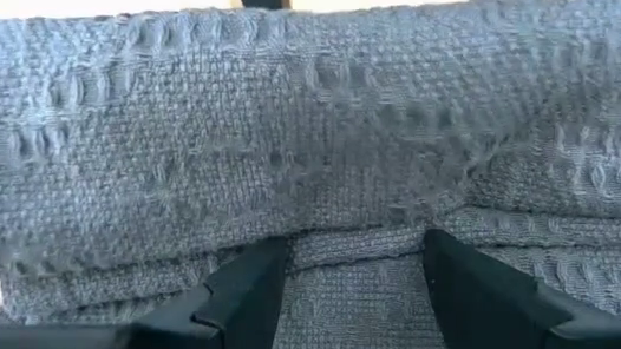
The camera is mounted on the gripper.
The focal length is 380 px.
What's the depth to the spot at <614, 244>? In centimeters, please.
Answer:
9.9cm
What's the depth to the spot at <444, 178>? In centimeters, please.
Answer:
10.0cm
What's the depth to the spot at <615, 136>? In centimeters, please.
Answer:
9.8cm
What's the depth to the spot at <328, 113>? In centimeters, please.
Answer:
9.0cm
What's the depth to the spot at <254, 215>? In centimeters, please.
Answer:
10.1cm
